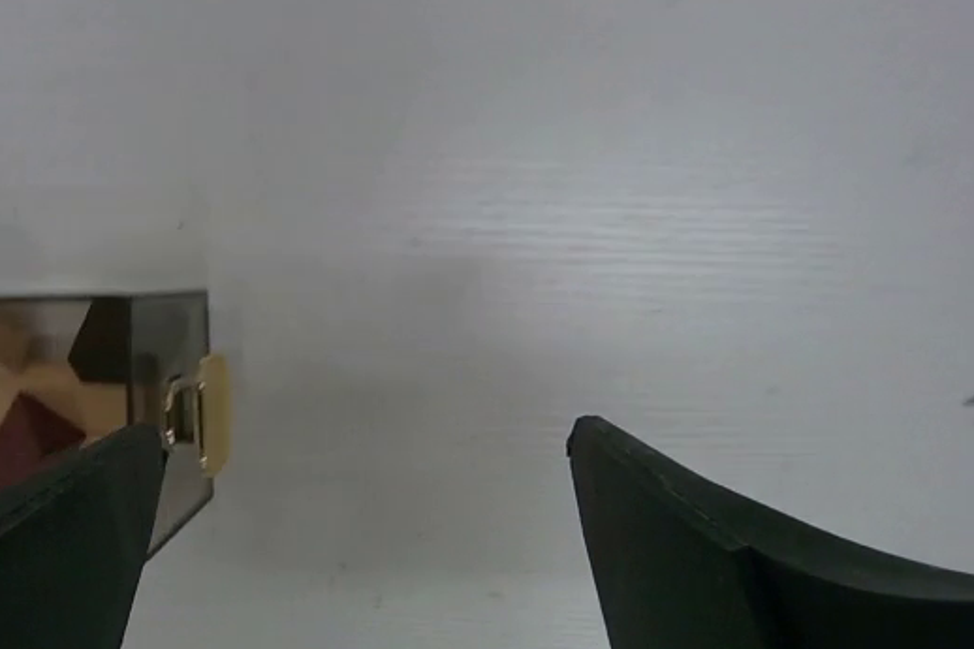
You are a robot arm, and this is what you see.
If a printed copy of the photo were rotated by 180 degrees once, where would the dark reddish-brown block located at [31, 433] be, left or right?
right
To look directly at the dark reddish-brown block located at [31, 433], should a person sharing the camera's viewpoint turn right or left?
left
